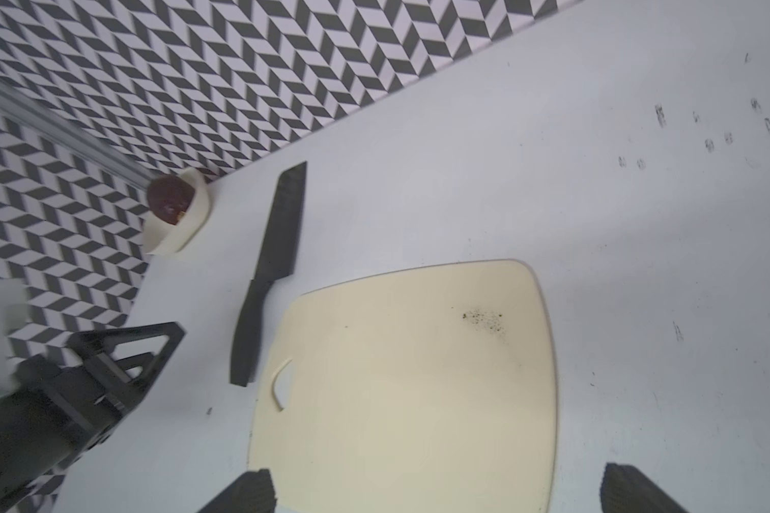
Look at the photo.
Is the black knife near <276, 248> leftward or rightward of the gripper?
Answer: left
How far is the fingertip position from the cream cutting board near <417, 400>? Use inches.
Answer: 6.8 inches
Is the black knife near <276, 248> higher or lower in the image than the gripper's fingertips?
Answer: higher
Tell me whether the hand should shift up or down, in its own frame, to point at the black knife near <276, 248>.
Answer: down
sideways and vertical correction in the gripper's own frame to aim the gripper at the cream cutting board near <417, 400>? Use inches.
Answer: right by 0.5 inches, down by 4.2 inches
